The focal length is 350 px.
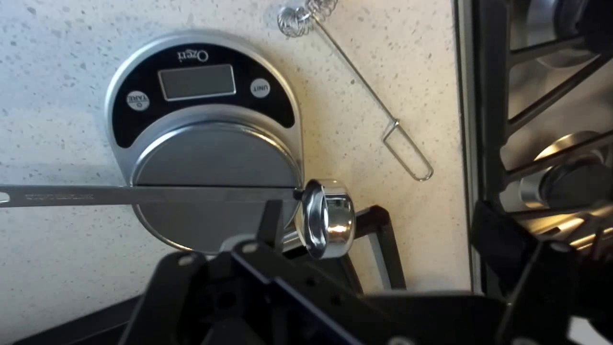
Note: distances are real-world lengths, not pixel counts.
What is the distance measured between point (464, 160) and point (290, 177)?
209 mm

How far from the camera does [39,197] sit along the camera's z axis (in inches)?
10.17

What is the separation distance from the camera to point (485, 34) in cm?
27.8

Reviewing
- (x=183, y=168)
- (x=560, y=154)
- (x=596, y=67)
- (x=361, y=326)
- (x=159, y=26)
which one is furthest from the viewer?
(x=560, y=154)

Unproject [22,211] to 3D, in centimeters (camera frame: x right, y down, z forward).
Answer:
(-25.5, 3.3, 31.3)

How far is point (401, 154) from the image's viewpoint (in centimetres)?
36.6

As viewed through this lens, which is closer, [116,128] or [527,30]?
[116,128]

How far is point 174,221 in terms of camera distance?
30.4cm

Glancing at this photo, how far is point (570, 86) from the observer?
0.306m

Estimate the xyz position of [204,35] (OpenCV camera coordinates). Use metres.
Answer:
(-0.074, -0.098, 0.249)

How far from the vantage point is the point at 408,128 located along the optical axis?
34.9 cm

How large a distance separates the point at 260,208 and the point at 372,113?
5.37 inches

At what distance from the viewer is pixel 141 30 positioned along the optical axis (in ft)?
0.826

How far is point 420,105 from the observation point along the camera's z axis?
336 mm

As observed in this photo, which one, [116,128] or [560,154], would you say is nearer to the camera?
[116,128]

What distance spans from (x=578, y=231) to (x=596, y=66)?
9.83 inches

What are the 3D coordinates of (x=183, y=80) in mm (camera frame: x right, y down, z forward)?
(-92, -68, 258)

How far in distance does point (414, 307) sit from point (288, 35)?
0.745 ft

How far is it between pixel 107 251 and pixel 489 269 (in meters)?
0.466

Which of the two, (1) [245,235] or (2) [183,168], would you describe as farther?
(1) [245,235]

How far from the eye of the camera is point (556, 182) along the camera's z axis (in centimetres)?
44.1

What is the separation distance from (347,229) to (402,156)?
13.8 cm

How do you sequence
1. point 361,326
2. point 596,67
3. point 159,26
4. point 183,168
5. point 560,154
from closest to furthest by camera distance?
point 361,326
point 159,26
point 183,168
point 596,67
point 560,154
